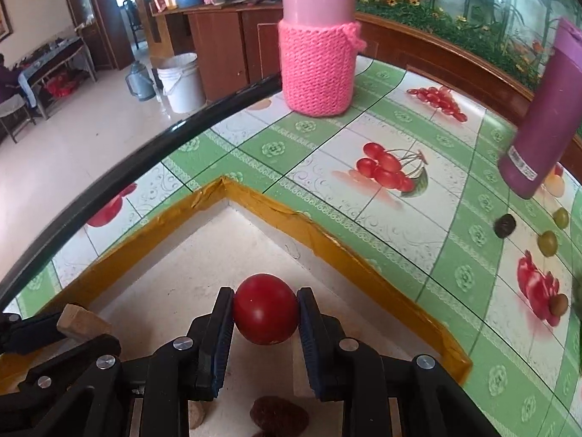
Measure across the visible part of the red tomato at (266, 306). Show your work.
Actual size: about 3.2 cm
Opposite edges: (266, 273), (266, 345)
Apparent size = 345 - 273 = 72 px
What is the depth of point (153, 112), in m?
1.727
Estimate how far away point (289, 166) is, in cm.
21.3
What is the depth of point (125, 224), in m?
0.192
